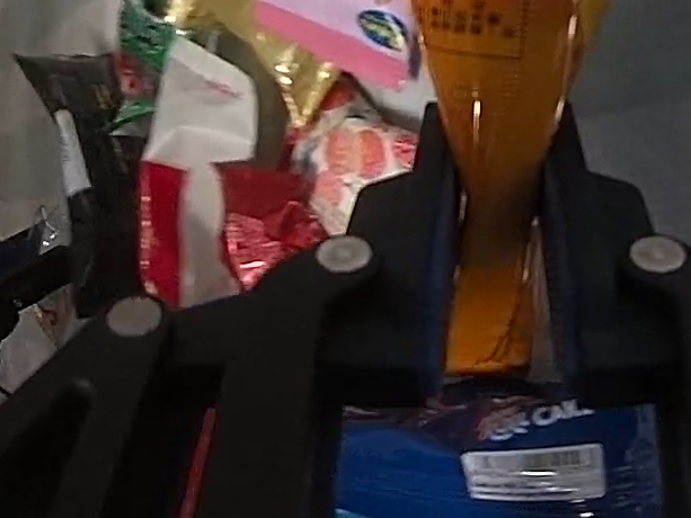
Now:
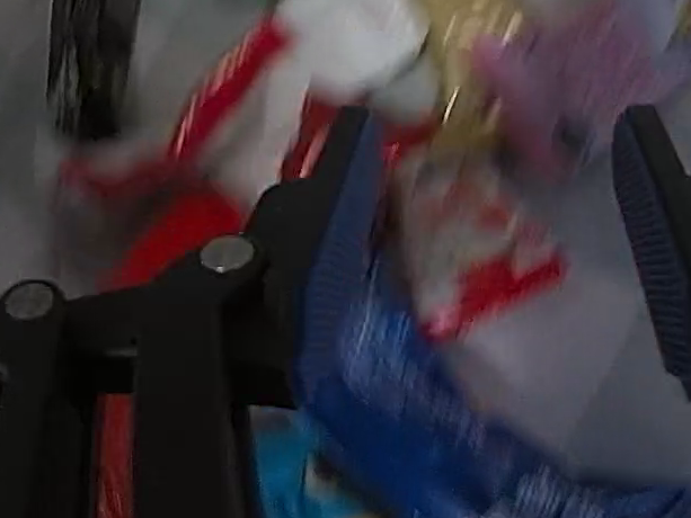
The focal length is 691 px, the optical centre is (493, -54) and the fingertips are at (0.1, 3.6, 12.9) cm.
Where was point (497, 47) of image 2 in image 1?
[276, 0]
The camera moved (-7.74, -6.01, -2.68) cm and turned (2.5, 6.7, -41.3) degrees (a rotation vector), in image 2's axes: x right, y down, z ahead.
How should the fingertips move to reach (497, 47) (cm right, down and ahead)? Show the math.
Match in image 1: (276, 0)
Lens distortion: small
With the camera's turn undone = (276, 0) rotated by (-2.5, -6.7, 41.3) degrees = (199, -162)
Shift in x = 199 - 497 = -298 px
Pixels from centre = 199 - 493 = -294 px
Depth = (focal length * move right - pixels from centre * move ahead) / shift = (691 * (-7.74) - (-294) * (-2.68)) / (-298) = (-5348.34 - 787.92) / (-298) = -6136.26 / (-298) = 20.6 cm
Right of the camera = (x - centre x) * depth / focal length = (497 - 493) * 20.6 / 691 = 0.1 cm
Down from the camera = (y - centre y) * depth / focal length = (47 - (-54)) * 20.6 / 691 = 3.0 cm
Offset = (right, down, depth) - fingertips = (0.1, 3.0, 20.6) - (0.1, 3.6, 12.9) = (0.0, -0.6, 7.7) cm
Between the fingers? no
